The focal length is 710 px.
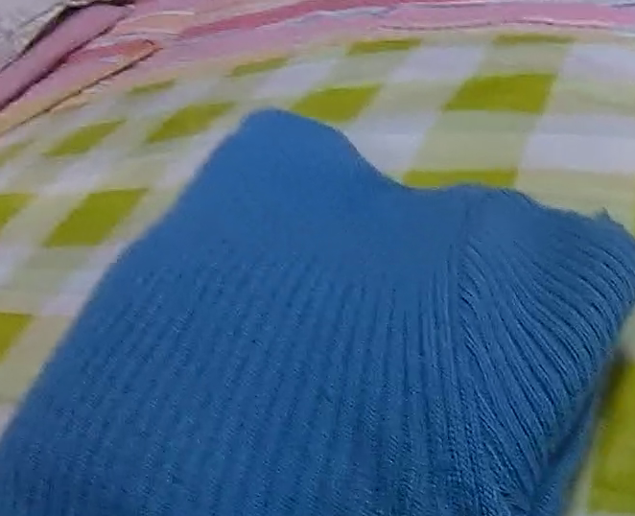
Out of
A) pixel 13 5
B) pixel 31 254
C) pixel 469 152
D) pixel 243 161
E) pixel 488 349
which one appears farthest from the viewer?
pixel 13 5

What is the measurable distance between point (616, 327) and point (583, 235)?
0.122ft

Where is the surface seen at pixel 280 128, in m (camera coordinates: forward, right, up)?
(0.329, -0.018, 0.060)

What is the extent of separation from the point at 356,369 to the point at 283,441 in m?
0.027

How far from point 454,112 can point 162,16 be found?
2.035 ft

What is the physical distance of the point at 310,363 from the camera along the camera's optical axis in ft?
0.636

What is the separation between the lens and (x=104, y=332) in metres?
0.225

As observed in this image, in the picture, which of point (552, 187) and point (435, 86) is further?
point (435, 86)

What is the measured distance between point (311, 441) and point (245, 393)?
0.025 m

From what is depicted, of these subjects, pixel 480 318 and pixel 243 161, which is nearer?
pixel 480 318

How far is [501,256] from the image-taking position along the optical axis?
0.667 ft

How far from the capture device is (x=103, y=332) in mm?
225

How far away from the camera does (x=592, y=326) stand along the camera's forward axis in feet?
0.602

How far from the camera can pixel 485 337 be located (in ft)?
0.605

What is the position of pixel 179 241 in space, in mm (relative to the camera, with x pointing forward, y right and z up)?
(250, -48, 7)

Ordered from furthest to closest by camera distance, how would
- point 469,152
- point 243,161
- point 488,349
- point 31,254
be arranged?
point 31,254, point 469,152, point 243,161, point 488,349

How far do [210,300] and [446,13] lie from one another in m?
0.431

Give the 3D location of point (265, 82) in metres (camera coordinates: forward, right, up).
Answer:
(0.535, -0.042, 0.134)

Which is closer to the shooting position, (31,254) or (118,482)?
(118,482)

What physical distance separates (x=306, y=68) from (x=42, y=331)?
11.22 inches

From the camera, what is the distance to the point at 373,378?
18.4 centimetres

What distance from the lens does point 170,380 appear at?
0.665 ft

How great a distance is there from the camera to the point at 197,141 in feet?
1.546
